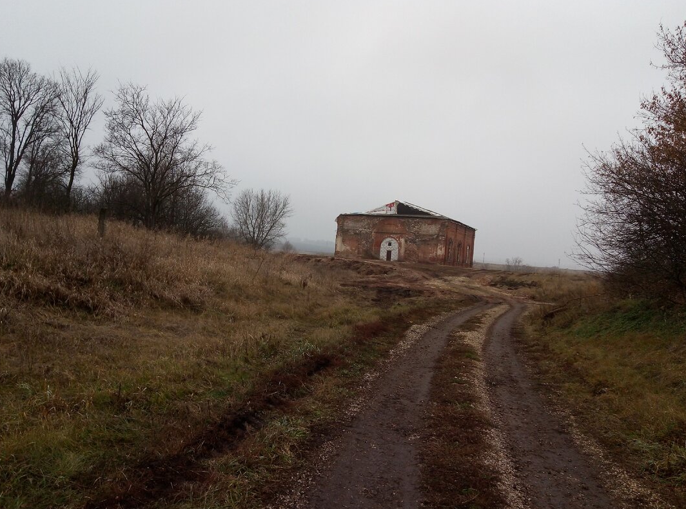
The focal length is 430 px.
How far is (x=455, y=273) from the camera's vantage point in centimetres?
3865

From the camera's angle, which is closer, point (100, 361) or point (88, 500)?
point (88, 500)

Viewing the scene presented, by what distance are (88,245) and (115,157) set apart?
18.2m

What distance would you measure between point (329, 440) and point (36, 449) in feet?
9.46

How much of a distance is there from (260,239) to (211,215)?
13.4 metres

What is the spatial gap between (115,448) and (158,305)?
22.3ft

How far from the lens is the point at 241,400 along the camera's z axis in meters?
5.77

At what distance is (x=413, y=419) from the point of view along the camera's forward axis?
5.89m

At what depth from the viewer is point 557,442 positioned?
18.1 feet

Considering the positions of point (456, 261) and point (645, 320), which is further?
point (456, 261)

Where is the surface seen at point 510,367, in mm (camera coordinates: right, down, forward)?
(3745, 2521, 9703)

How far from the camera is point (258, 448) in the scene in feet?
15.0

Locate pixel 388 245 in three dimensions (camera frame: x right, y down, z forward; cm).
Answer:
(486, -96, 4637)

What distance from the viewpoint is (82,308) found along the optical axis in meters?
8.93

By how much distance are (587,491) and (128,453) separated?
447 centimetres

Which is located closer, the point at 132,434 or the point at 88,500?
the point at 88,500

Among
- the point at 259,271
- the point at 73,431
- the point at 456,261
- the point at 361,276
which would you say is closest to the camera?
the point at 73,431

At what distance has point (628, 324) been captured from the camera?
11300 millimetres

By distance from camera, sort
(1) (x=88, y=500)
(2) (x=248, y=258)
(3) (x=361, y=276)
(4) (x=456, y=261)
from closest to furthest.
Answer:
(1) (x=88, y=500)
(2) (x=248, y=258)
(3) (x=361, y=276)
(4) (x=456, y=261)

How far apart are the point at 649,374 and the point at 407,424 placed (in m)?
5.22

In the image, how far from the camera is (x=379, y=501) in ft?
12.4

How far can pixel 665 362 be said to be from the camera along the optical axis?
815cm

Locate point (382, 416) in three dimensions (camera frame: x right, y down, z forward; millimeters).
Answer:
(541, 2221, 5935)
